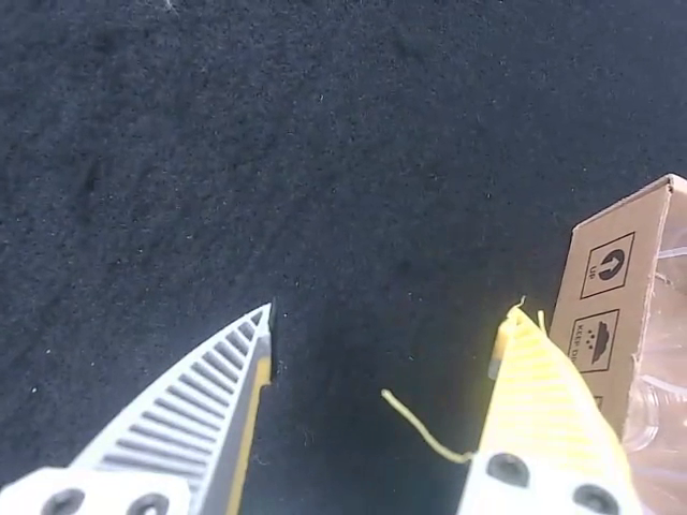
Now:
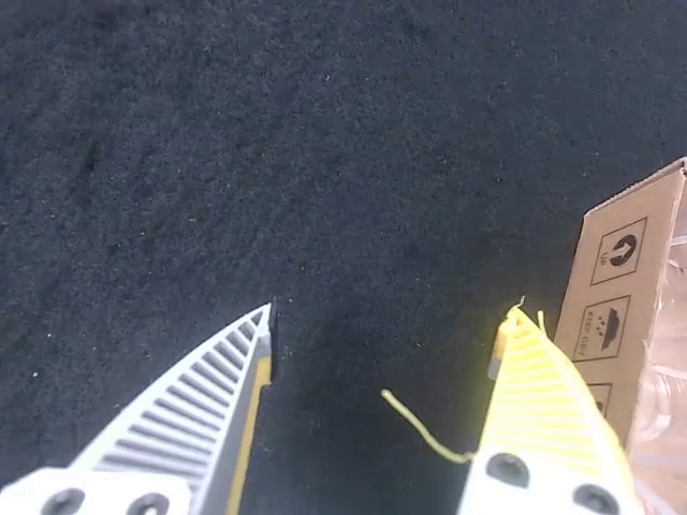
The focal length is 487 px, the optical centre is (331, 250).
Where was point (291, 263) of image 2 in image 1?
[286, 278]
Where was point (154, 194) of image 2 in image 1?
[152, 212]
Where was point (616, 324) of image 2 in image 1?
[606, 337]
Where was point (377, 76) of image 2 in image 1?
[370, 96]
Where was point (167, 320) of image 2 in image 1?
[165, 335]
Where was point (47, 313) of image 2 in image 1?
[47, 330]
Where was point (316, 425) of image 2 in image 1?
[311, 439]
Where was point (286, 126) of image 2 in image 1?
[281, 144]
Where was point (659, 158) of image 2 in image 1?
[646, 173]
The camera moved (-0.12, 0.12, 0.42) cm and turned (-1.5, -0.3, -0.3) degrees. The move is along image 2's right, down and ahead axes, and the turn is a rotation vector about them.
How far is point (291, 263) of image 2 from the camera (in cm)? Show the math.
Match in image 1: (286, 278)
Lens distortion: small
Without the rotation = (286, 278) rotated by (1.5, 0.3, 0.3) degrees = (289, 265)
Parallax in x = 289 − 291 = -2 px, too small to triangulate
Estimated depth ≈ 18.5 cm
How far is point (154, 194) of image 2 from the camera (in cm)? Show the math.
Match in image 1: (152, 212)
Lens distortion: small
Without the rotation = (152, 212) rotated by (1.5, 0.3, 0.3) degrees = (155, 198)
Parallax in y = 198 − 194 = 4 px, too small to triangulate
Estimated depth ≈ 18.4 cm
